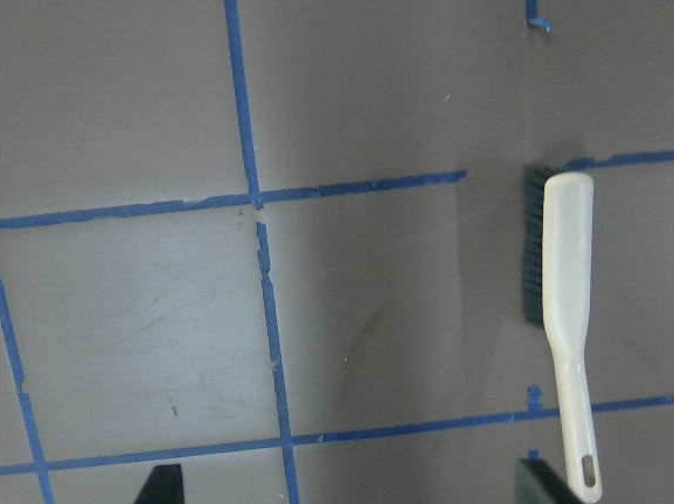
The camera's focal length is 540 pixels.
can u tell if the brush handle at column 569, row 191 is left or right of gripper Right.
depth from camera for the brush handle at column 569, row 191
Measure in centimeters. 42.9 centimetres.
